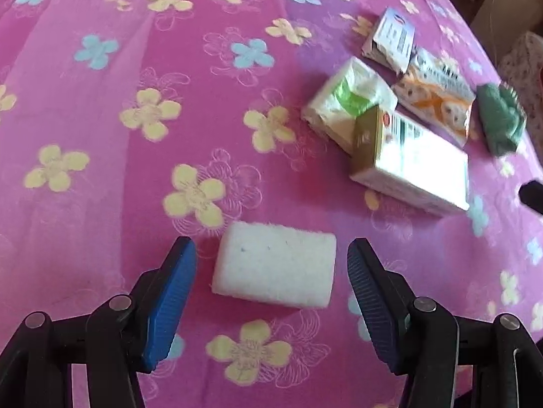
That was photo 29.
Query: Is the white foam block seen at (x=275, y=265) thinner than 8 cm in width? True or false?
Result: True.
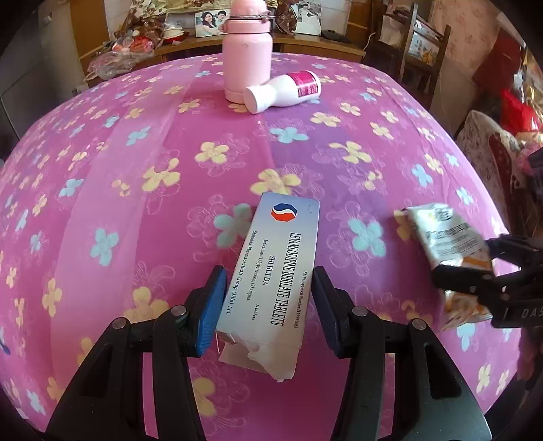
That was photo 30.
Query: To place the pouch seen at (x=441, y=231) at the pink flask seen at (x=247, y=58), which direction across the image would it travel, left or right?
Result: Left.
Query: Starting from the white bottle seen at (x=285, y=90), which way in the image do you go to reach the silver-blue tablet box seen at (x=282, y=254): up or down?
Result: Down.
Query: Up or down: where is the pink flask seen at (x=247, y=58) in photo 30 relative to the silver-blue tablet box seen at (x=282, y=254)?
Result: Up.
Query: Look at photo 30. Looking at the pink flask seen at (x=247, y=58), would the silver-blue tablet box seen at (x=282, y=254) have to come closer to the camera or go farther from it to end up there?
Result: Farther.
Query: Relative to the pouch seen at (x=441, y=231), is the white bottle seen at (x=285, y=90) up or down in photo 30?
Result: Up.
